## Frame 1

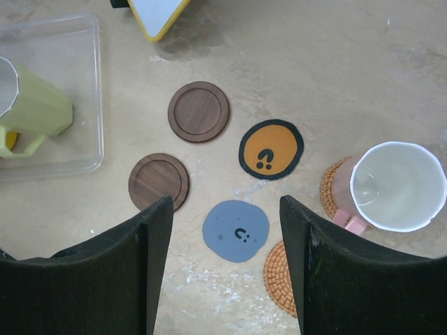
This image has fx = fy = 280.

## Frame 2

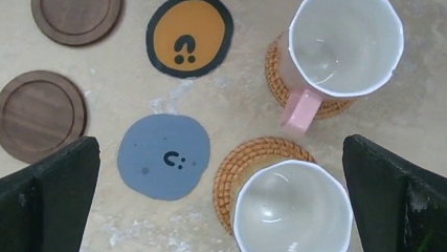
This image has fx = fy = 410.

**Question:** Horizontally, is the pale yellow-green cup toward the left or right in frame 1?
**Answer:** left

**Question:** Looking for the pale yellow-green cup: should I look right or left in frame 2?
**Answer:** right

